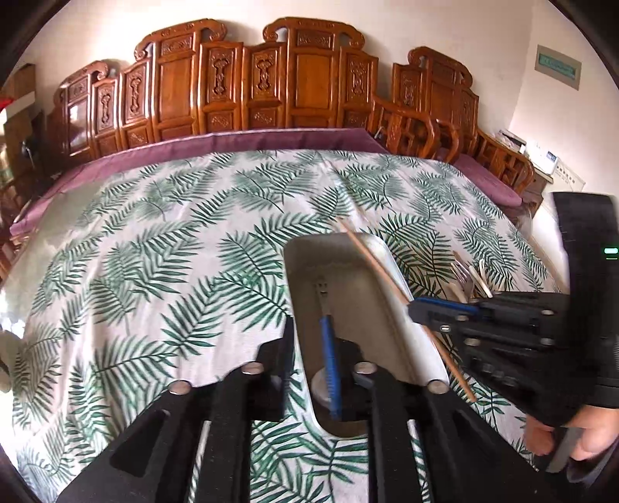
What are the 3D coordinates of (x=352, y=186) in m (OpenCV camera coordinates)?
(0.087, -0.156, 0.460)

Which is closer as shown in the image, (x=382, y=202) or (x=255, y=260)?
(x=255, y=260)

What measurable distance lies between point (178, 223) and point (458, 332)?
39.2 centimetres

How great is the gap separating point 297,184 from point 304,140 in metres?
0.599

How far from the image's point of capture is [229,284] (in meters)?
0.276

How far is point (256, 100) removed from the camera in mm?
943

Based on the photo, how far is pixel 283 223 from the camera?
36.2cm

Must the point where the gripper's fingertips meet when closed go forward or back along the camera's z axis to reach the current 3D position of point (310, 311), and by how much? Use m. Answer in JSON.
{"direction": "forward", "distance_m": 0.129}

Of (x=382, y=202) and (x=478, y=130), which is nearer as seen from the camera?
(x=382, y=202)

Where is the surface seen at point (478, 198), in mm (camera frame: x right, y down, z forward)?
(480, -185, 533)

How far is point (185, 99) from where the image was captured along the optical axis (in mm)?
853

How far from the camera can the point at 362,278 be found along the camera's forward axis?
0.959 ft

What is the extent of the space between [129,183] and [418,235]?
64.1cm

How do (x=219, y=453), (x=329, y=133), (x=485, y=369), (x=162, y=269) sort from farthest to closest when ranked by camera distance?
1. (x=329, y=133)
2. (x=162, y=269)
3. (x=485, y=369)
4. (x=219, y=453)

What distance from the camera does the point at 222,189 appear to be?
41.8 centimetres

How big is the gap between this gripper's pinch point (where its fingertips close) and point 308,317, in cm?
12.7

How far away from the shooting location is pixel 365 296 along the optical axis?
27.8 centimetres

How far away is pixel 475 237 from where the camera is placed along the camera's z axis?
396 millimetres

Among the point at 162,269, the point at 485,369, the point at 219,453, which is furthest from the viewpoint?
the point at 162,269

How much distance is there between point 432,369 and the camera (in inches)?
7.22

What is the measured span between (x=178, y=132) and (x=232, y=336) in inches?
46.68

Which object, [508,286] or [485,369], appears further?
[508,286]

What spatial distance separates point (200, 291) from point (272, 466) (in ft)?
0.681

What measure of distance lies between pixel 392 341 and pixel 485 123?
1.906m

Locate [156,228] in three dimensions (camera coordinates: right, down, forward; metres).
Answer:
(-0.251, -0.057, 0.332)

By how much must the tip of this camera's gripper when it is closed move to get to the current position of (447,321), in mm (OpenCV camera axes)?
(92, 4, 5)

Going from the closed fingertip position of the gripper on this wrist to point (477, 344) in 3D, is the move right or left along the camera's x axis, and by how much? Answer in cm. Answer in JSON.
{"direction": "right", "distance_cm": 9.0}
